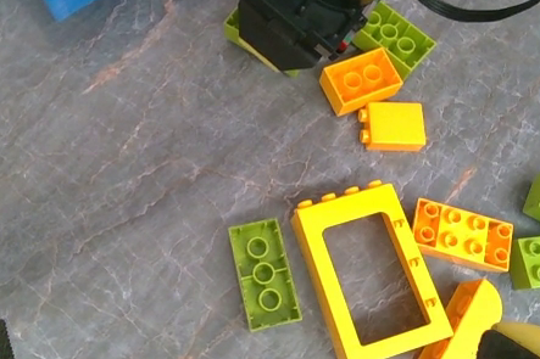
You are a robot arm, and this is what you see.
Should a hand pushing the orange studded brick at [461, 234] toward the gripper rest on its left side, camera's view?
1) no
2) yes
Answer: 1)
Suppose a coordinate system puts the upturned lime green brick at [265, 271] at a lower x than the orange studded brick at [461, 234]. Toward which image side, right or left, does x increase?
1) left
2) right
Answer: 2)
